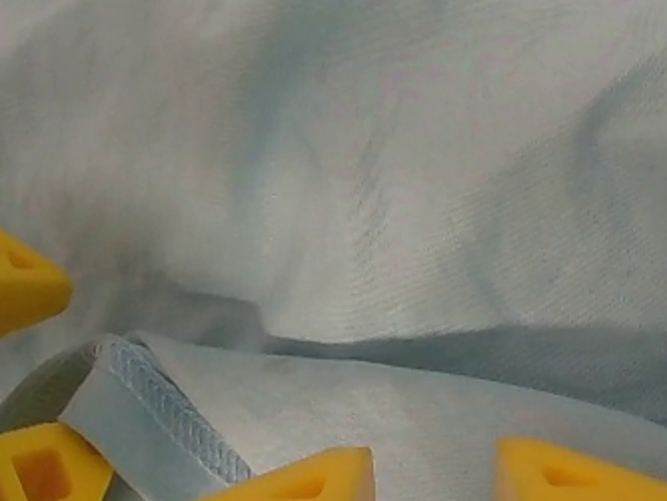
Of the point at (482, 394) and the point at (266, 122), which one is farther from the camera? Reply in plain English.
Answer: The point at (266, 122) is the more distant one.
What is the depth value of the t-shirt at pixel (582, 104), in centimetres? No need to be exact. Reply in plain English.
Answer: Roughly 14 cm.
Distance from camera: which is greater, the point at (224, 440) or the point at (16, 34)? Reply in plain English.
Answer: The point at (16, 34) is more distant.
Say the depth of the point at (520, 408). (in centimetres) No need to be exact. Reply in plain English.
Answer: Around 13 cm.
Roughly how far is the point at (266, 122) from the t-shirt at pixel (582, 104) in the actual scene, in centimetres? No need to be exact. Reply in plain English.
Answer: My estimate is 8 cm.
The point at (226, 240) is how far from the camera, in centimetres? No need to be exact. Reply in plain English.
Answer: About 19 cm from the camera.
